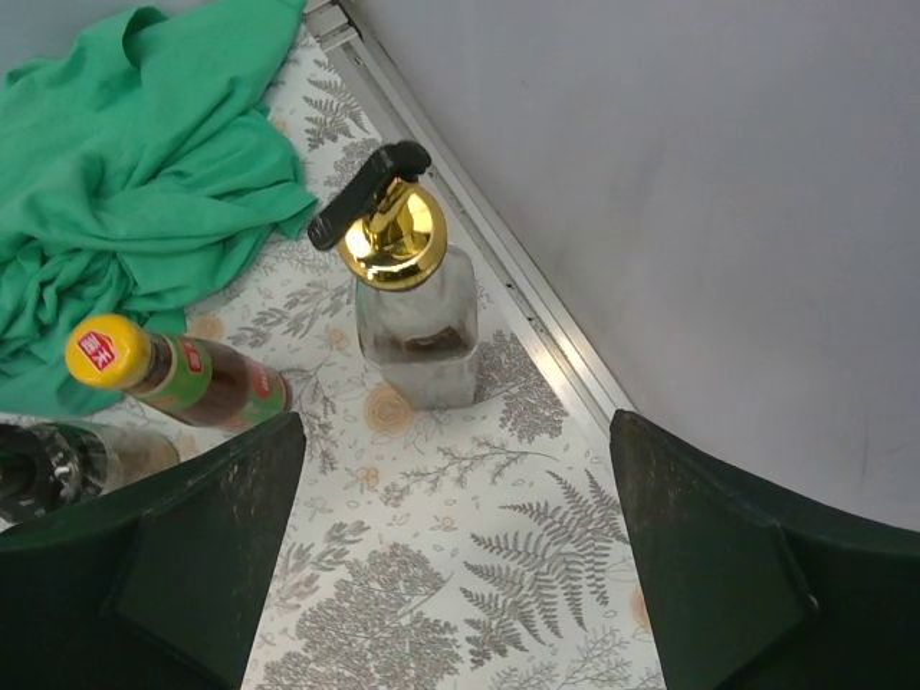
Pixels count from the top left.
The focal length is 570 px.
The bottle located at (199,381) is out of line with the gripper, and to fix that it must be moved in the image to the right.
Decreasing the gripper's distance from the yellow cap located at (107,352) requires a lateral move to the left.
